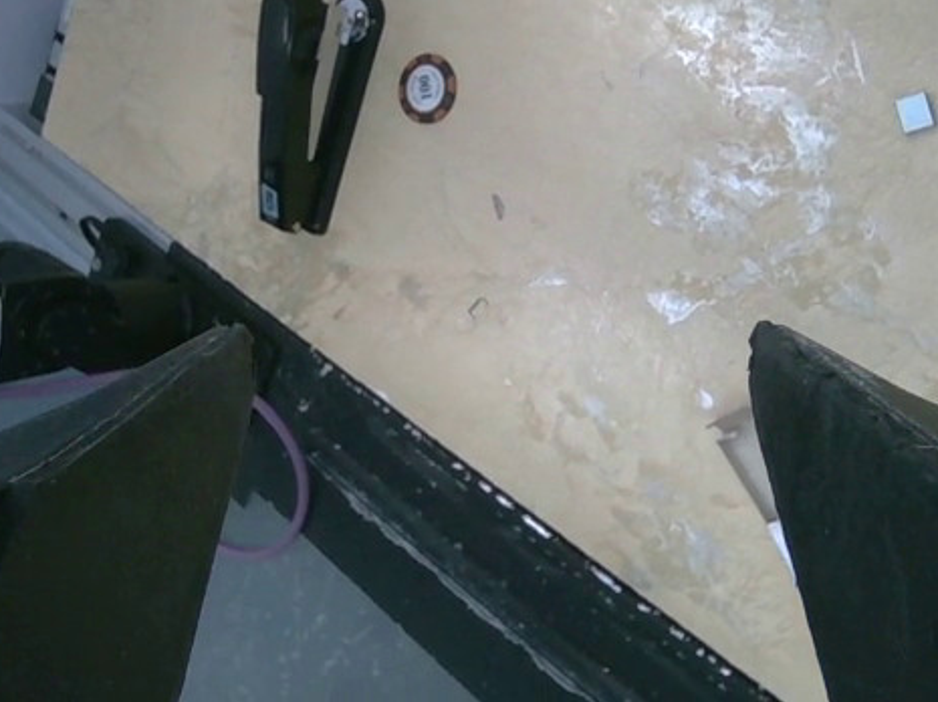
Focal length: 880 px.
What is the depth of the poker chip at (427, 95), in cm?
49.9
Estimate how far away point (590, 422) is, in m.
0.46
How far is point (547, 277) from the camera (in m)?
0.47
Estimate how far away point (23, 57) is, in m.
0.75
